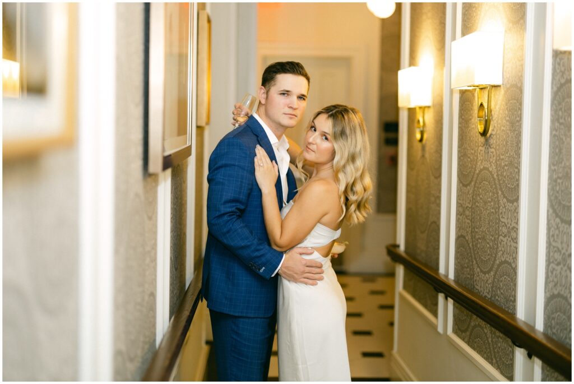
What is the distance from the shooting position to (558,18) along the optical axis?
1747mm

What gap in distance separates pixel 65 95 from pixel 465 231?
84.5 inches

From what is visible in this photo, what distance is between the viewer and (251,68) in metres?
4.36

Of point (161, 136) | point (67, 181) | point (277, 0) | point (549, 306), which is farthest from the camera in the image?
point (277, 0)

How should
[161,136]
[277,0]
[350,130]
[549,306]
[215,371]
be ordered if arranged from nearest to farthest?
1. [161,136]
2. [549,306]
3. [350,130]
4. [215,371]
5. [277,0]

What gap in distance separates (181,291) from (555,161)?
162 centimetres

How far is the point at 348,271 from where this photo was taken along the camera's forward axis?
7137 mm

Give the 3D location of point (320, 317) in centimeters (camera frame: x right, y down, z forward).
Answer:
(13, 51, 232)

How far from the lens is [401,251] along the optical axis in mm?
3910

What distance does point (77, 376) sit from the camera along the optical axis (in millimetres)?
1245

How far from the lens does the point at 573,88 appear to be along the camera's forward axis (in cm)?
182

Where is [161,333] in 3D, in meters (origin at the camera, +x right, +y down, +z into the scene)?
(-0.42, 0.47, 1.92)

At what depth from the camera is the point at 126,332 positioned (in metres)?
1.39

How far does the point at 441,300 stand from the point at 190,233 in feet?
4.64

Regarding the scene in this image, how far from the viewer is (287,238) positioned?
7.59 ft

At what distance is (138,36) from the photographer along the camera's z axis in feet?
4.75

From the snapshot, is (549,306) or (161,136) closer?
(161,136)

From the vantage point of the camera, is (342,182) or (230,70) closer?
(342,182)

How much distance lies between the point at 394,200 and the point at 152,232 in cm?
557

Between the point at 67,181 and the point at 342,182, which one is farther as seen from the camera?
the point at 342,182

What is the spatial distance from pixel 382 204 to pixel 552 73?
5087 millimetres

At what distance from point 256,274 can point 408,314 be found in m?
1.83

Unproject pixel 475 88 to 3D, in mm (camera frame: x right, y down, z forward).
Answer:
(855, -472, 2611)
